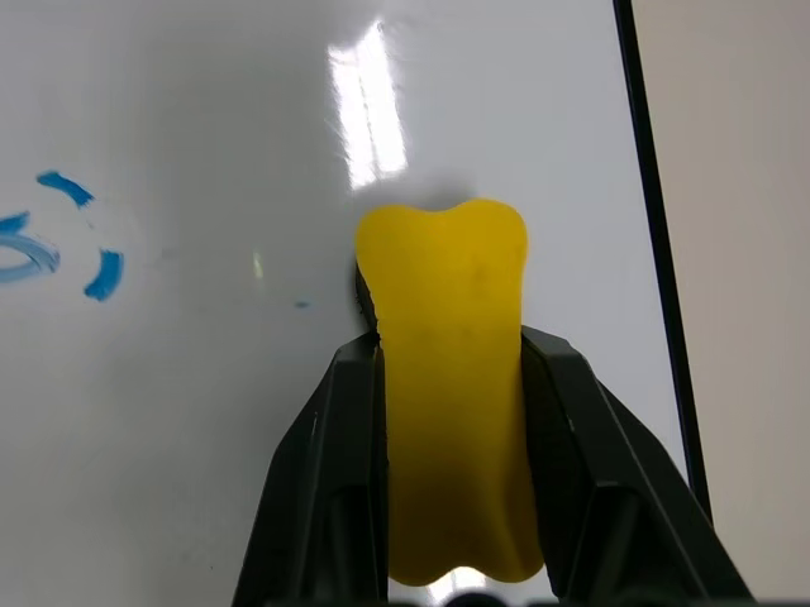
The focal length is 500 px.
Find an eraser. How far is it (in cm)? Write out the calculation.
Position in the image: (447, 380)
Endpoints: (440, 211), (458, 567)
Size in pixels = sqrt((458 - 440)**2 + (567 - 211)**2) = 356 px
Physical size ~ 6.1 cm
Depth = focal length * physical size / size in pixels = 500 * 6.1 / 356 = 8.6 cm
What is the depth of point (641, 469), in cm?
6.3
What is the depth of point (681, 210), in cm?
11.8
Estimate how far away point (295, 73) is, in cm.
10.0
